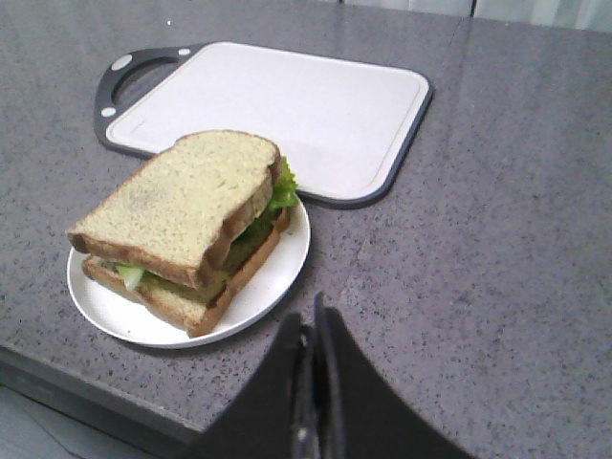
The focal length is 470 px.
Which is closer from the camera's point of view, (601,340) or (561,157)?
(601,340)

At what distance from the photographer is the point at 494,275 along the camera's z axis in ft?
1.154

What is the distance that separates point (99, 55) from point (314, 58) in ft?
0.964

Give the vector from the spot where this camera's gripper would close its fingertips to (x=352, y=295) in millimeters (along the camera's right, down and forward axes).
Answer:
(33, 25, 228)

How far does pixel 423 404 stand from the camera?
28.6 centimetres

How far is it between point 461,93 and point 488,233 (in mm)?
219

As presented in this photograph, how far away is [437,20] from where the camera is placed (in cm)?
67.4

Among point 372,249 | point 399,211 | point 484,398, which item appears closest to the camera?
point 484,398

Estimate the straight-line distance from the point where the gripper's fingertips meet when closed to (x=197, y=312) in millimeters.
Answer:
215

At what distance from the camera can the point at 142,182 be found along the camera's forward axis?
357 mm

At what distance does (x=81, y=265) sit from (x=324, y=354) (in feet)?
1.032

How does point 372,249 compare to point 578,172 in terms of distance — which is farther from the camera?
point 578,172

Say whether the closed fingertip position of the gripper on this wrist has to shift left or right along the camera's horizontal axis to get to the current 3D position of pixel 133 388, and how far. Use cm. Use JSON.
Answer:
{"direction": "left", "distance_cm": 11.2}

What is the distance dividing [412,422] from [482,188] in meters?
0.384

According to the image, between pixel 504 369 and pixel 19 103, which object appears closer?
pixel 504 369

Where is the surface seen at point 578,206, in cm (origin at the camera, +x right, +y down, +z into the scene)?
(23.1, -1.0, 40.0)

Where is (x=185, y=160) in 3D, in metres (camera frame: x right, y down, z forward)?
(-0.092, -0.046, 0.371)

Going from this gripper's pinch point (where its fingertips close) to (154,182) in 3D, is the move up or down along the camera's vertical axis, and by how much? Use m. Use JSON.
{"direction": "up", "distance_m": 0.059}

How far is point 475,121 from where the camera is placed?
49.4cm

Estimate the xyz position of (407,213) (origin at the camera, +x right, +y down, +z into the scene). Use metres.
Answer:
(0.089, -0.004, 0.403)

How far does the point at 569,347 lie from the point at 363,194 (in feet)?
0.619

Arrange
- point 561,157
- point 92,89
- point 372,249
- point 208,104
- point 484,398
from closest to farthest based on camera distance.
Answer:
point 484,398
point 372,249
point 561,157
point 208,104
point 92,89

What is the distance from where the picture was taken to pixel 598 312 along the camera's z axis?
12.82 inches

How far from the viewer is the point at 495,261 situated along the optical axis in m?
0.361

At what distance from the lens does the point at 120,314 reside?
13.35 inches

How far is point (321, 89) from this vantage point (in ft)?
1.782

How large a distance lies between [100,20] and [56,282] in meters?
0.518
